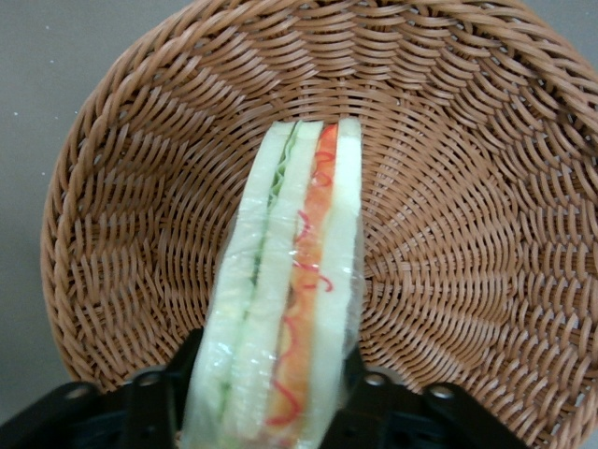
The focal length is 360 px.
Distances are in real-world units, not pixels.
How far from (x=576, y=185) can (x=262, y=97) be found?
0.531 ft

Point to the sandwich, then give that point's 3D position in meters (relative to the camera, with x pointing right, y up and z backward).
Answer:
[289, 282], at (-0.005, -0.019, -0.134)

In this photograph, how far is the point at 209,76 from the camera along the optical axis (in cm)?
17.3

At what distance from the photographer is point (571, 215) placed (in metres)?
0.180

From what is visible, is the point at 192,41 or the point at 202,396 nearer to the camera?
the point at 202,396

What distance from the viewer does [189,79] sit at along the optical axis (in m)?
0.169

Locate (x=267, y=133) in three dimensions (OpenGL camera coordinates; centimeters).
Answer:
(-1.7, 4.7, -17.9)

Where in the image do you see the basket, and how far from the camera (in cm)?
(448, 186), 20.0 cm

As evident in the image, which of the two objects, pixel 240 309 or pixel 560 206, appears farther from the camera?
pixel 560 206

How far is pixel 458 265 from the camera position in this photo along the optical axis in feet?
0.692

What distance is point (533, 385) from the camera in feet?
0.656

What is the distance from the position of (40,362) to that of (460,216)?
29.5 centimetres

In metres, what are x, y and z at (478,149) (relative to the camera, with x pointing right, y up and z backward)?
(0.098, 0.044, -0.199)

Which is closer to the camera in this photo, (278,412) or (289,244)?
(278,412)

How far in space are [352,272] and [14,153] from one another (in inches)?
8.67

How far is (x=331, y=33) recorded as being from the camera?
16.5 cm

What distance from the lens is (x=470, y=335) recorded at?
221 mm

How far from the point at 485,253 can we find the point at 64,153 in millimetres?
224

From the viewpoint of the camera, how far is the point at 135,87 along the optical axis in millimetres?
158
